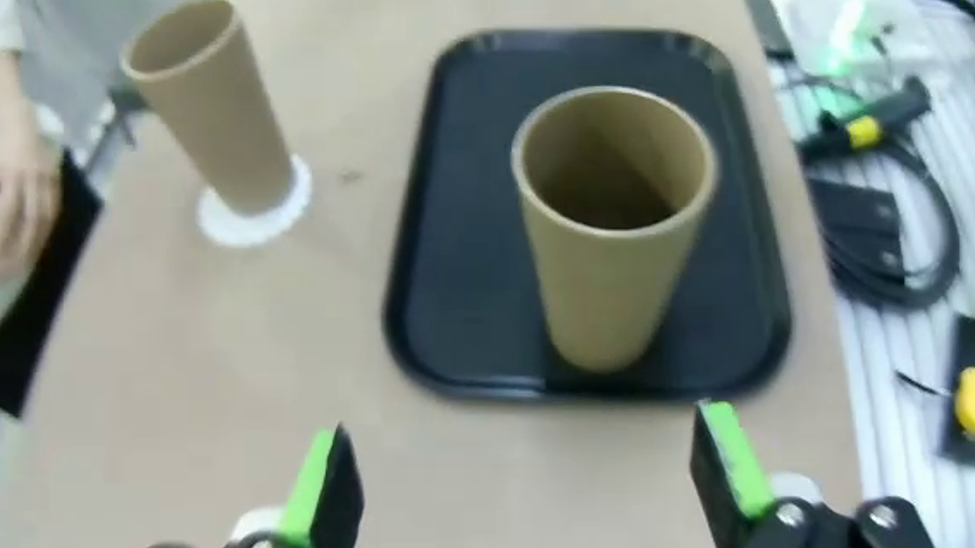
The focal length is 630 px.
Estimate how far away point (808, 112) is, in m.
0.688
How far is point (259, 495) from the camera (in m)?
0.344
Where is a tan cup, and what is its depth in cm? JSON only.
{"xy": [221, 116], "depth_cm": 38.6}
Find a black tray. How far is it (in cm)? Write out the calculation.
Pixel: (462, 305)
Edges: (402, 216), (770, 216)
Size in the image = 770 - 402 = 368 px
Physical size ≈ 26.4 cm
Depth = focal length × physical size / size in the image = 630 × 26.4 / 368 = 45.2 cm
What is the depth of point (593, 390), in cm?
36.6
